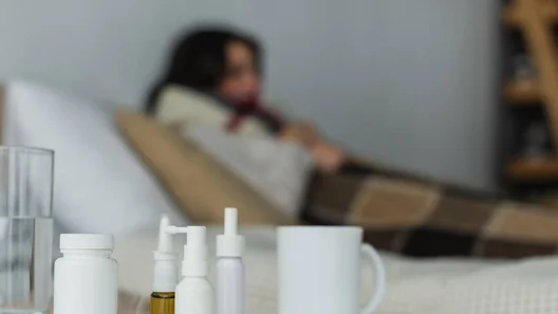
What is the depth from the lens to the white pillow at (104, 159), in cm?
216.2
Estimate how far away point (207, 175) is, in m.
2.396
